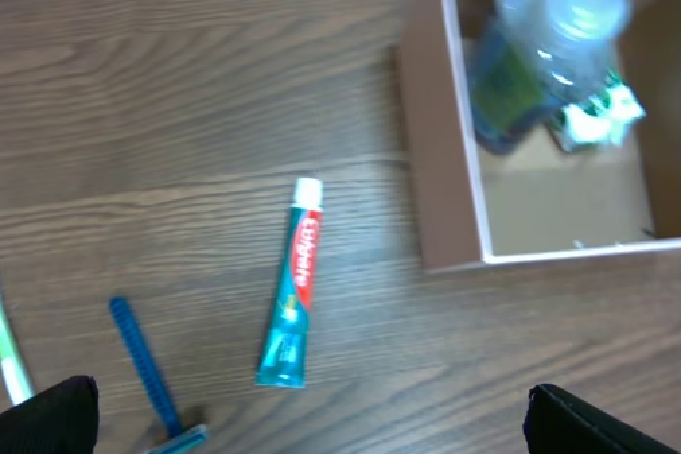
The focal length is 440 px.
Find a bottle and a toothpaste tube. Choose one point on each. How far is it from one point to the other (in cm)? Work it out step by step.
Bottle: pixel (543, 61), depth: about 23.7 cm
Toothpaste tube: pixel (281, 364), depth: about 30.0 cm
Difference across the image: about 23.4 cm
Depth difference = 30.0 - 23.7 = 6.3 cm
Straight-line distance = sqrt(difference across the image^2 + depth difference^2) = sqrt(23.4^2 + 6.3^2) = 24.2 cm
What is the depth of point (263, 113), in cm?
33.3
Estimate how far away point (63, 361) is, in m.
0.303
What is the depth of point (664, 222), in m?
0.323
